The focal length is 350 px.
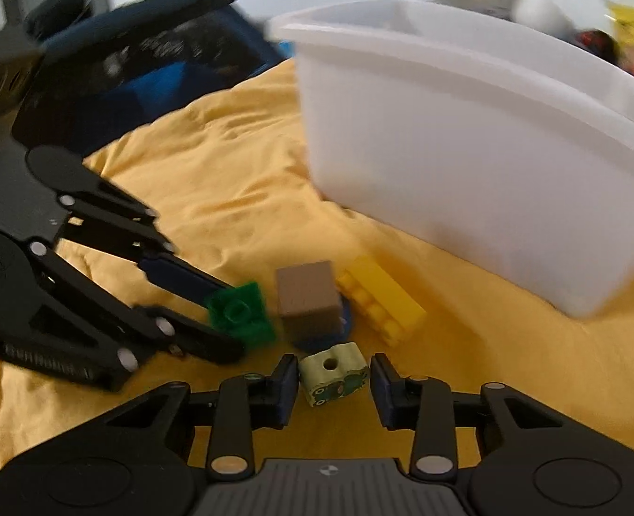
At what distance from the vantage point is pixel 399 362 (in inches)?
7.04

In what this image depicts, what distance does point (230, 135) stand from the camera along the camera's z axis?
0.34 metres

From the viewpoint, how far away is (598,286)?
0.539 feet

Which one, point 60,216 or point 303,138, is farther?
point 303,138

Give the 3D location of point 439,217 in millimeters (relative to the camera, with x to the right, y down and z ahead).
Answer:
(78, -27, 215)

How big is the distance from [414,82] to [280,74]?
0.31 m

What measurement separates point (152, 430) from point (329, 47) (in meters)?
0.19

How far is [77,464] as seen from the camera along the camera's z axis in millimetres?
46

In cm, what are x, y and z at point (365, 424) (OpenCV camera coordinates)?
(2.3, 8.2, 15.8)

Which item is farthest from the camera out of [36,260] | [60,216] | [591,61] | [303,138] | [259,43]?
[259,43]

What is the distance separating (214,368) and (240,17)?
0.75 meters

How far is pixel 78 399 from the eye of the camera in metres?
0.16

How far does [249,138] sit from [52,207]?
0.753ft

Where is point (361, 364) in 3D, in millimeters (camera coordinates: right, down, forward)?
(18, 43, 136)

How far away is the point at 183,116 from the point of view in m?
0.35

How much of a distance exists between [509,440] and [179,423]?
2.94 inches

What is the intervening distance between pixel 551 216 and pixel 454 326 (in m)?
0.09

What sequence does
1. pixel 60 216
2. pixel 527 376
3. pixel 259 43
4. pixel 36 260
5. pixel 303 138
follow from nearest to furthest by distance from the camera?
pixel 36 260 → pixel 60 216 → pixel 527 376 → pixel 303 138 → pixel 259 43

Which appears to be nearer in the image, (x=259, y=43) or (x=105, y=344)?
(x=105, y=344)

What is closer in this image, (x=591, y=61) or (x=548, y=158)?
(x=548, y=158)

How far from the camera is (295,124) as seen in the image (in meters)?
0.34

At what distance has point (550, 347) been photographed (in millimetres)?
175

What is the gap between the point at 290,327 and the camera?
0.17 metres
